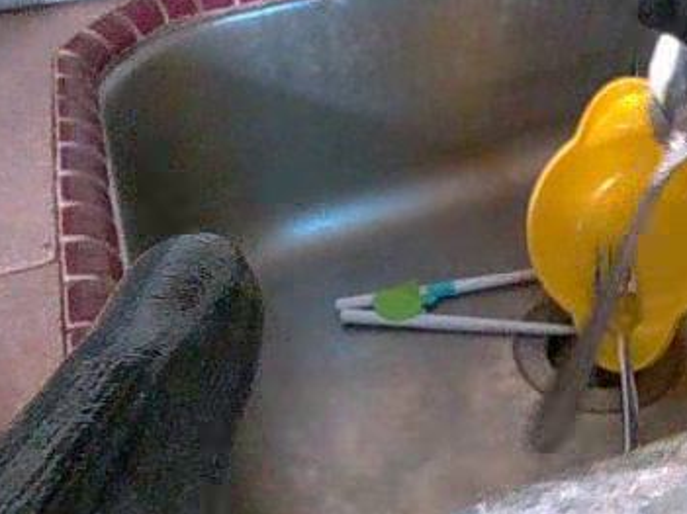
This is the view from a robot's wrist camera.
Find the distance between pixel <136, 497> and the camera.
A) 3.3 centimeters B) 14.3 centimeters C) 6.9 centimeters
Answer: C
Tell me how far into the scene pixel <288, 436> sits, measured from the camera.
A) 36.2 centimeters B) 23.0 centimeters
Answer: A
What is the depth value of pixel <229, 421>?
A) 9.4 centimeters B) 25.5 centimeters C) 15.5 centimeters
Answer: A
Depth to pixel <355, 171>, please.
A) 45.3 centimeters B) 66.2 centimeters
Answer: A
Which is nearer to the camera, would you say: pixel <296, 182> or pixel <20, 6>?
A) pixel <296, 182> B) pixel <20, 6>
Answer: B
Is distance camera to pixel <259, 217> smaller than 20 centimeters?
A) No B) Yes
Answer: A
